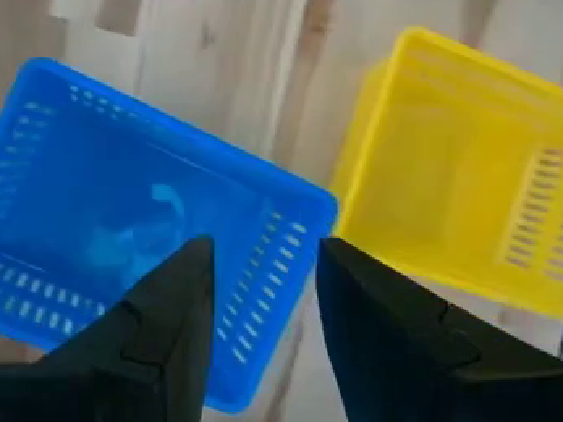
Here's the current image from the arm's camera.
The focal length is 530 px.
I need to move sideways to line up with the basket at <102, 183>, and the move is 7.7 cm to the left.
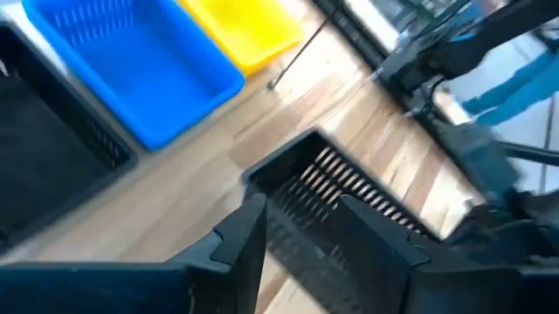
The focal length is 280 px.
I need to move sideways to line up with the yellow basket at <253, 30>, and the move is 5.2 cm to the left.
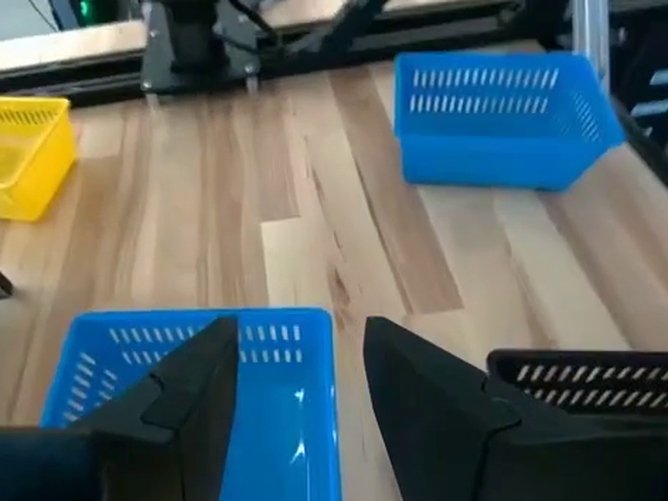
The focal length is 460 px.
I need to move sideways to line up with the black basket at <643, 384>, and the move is 18.9 cm to the right.
